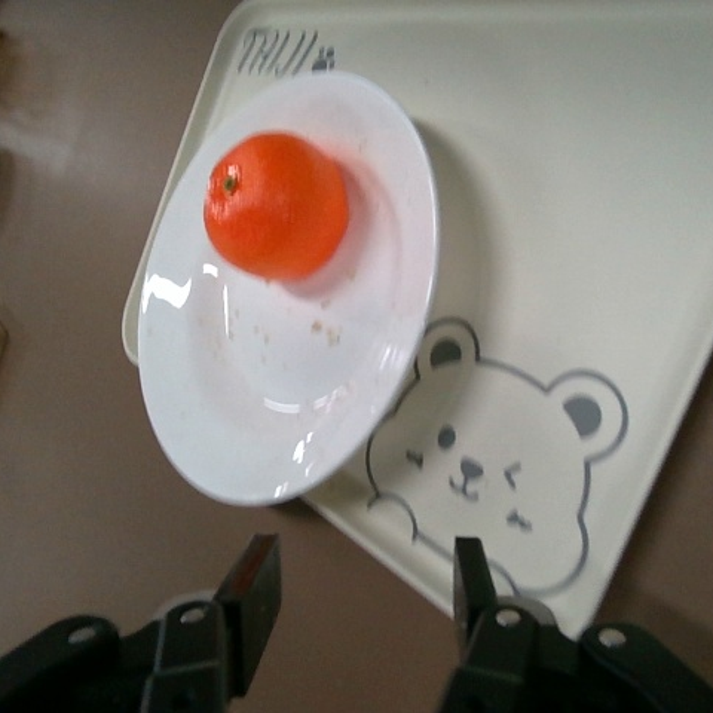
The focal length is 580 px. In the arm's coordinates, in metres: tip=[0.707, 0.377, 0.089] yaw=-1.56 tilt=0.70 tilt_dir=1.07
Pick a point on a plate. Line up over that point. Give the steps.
Plate: pixel (285, 400)
Going straight down, the gripper lands at: (504, 540)
Error right in the picture ≈ -0.121 m
Error up in the picture ≈ 0.067 m
Picture right, in the arm's axes = (cos(yaw), sin(yaw)) = (cos(-1.56), sin(-1.56)) = (0.011, -1.000)
Picture up, in the arm's axes = (-sin(yaw), cos(yaw)) = (1.000, 0.011)
Move = error right × picture right + error up × picture up = -0.121 × (0.011, -1.000) + 0.067 × (1.000, 0.011) = (0.066, 0.122) m
Goal = tip + move = (0.707, 0.377) + (0.066, 0.122) = (0.773, 0.499) m
Distance to move = √(0.066² + 0.122²) = 0.139 m
Already lined up (within 0.02 m)? 0.139 ≥ 0.02, so no
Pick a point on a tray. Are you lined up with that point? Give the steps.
Tray: pixel (642, 223)
Going straight down, the gripper lands at: (504, 540)
Error right in the picture ≈ 0.064 m
Error up in the picture ≈ 0.120 m
Picture right, in the arm's axes = (cos(yaw), sin(yaw)) = (cos(-1.56), sin(-1.56)) = (0.011, -1.000)
Picture up, in the arm's axes = (-sin(yaw), cos(yaw)) = (1.000, 0.011)
Move = error right × picture right + error up × picture up = 0.064 × (0.011, -1.000) + 0.120 × (1.000, 0.011) = (0.121, -0.063) m
Goal = tip + move = (0.707, 0.377) + (0.121, -0.063) = (0.828, 0.314) m
Distance to move = √(0.121² + (-0.063)²) = 0.136 m
Lined up (within 0.02 m)? 0.136 ≥ 0.02, so no
